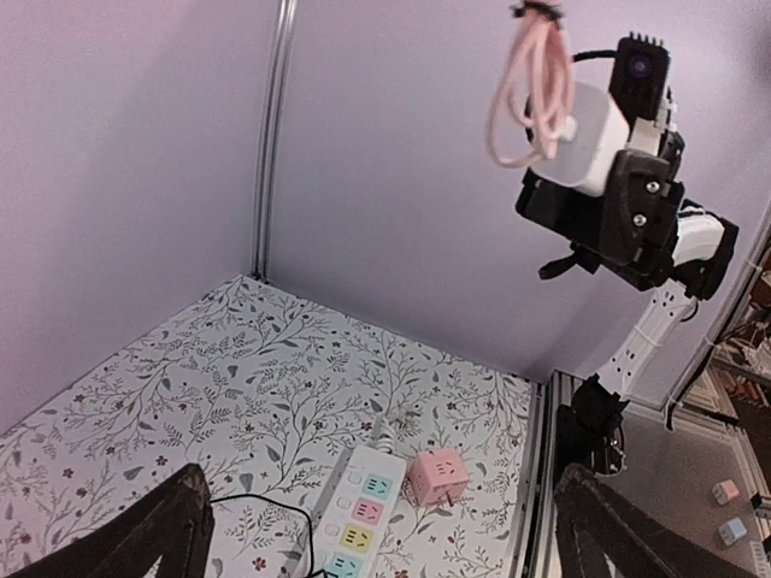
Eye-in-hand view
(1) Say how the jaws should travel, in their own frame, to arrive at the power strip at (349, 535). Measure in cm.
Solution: Left: 3.9 centimetres; down: 35.9 centimetres; forward: 19.5 centimetres
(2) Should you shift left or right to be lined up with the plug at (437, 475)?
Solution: Right
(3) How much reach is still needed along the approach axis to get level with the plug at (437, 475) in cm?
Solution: 27.8 centimetres
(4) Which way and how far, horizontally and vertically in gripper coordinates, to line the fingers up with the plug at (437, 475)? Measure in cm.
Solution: Right: 7.1 centimetres; down: 34.3 centimetres
